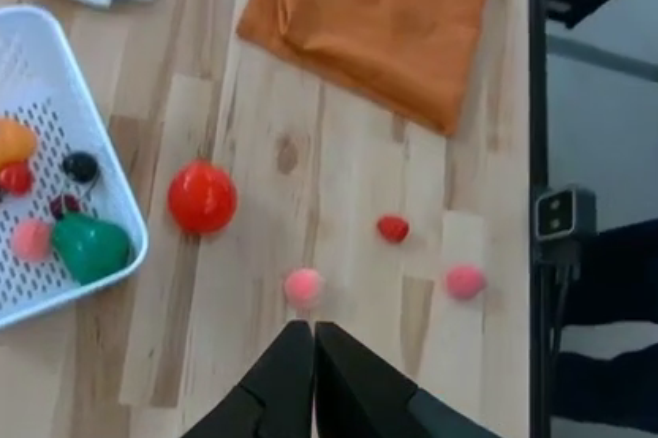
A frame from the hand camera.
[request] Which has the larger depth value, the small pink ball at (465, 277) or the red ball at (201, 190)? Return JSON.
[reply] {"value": "small pink ball"}
